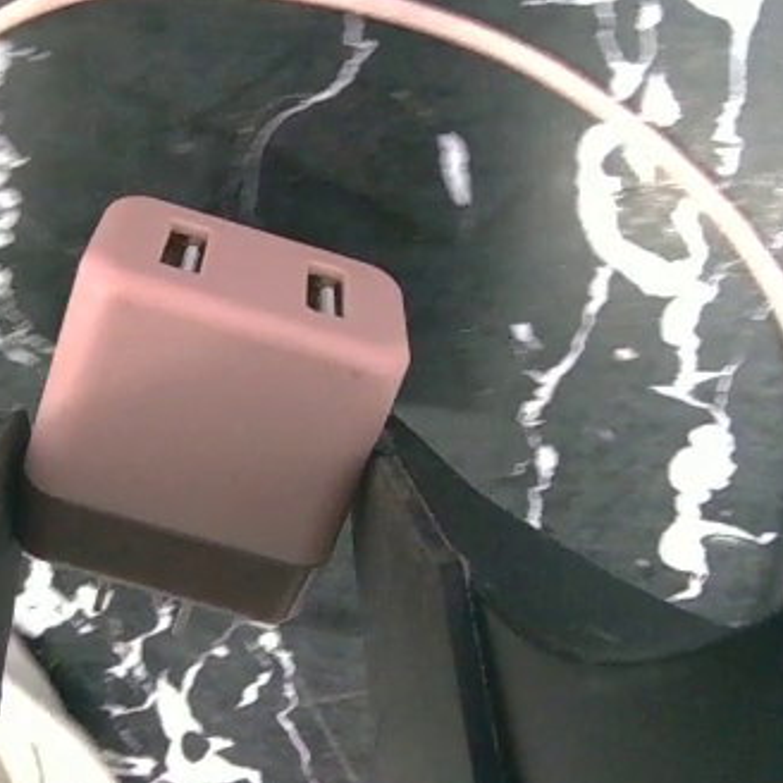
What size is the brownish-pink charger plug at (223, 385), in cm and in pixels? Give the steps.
Real size ≈ 4.8 cm
Edges: (165, 590), (266, 234)
Size in the image = √((266 - 165)² + (590 - 234)²) = 370 px
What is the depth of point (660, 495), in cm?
16.1
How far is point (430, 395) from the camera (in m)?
0.160
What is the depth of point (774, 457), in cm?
15.4
